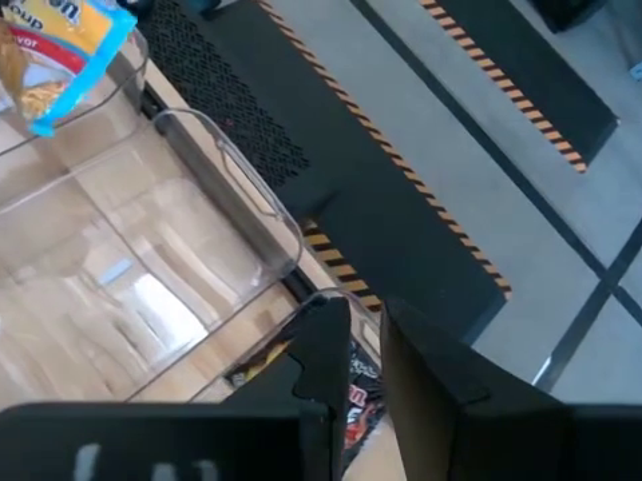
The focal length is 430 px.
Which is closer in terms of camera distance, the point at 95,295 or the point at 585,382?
the point at 95,295

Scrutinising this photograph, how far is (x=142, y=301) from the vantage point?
0.40m

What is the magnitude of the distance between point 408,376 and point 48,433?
0.196ft

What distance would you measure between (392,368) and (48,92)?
37.4 centimetres

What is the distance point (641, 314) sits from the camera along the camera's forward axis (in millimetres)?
1552

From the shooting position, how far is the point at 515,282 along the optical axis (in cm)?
144.1

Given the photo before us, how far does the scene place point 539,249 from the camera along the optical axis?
59.85 inches

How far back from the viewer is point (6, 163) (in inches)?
16.01

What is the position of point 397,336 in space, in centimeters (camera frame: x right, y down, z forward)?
(1.5, 1.9, 8.5)

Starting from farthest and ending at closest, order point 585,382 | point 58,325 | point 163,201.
point 585,382 > point 163,201 > point 58,325

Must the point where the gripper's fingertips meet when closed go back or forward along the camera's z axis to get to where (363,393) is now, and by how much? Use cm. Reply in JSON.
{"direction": "forward", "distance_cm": 25.9}

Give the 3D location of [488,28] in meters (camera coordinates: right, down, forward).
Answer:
(0.727, -0.917, 1.855)

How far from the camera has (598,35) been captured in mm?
2093

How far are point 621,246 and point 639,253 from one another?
91mm

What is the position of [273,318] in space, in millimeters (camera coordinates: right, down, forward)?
(-48, 79, 437)

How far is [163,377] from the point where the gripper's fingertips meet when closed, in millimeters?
335

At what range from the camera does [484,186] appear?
5.087ft

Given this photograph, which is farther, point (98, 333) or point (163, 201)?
point (163, 201)

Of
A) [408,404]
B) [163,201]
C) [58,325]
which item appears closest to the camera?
[408,404]

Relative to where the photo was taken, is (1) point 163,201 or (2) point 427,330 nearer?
(2) point 427,330

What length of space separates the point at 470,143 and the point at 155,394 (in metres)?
1.50

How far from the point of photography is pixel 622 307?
5.042 ft

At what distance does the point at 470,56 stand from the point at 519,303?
1.03 m

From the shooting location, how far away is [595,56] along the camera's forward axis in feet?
6.65

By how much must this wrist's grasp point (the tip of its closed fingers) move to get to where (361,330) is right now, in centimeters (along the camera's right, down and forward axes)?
(2.3, 5.9, 26.5)

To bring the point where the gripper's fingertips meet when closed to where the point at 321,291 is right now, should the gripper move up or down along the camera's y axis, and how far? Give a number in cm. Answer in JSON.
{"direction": "down", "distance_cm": 3.2}

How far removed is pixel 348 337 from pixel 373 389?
310 millimetres
